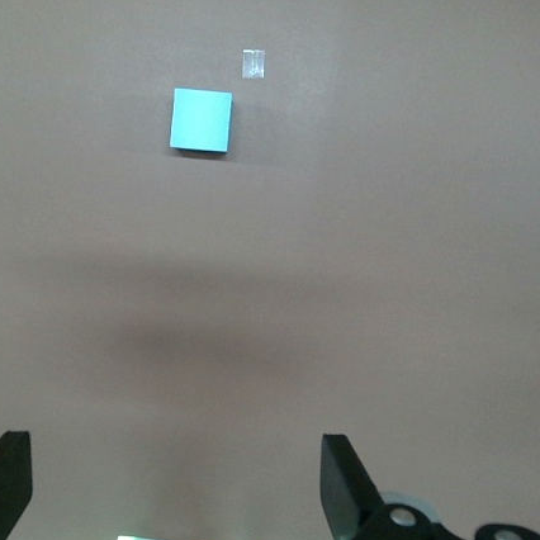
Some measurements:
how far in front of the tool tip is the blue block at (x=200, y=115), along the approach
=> Estimated 0.368 m.
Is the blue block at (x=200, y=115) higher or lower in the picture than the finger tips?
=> The blue block at (x=200, y=115) is higher in the picture.
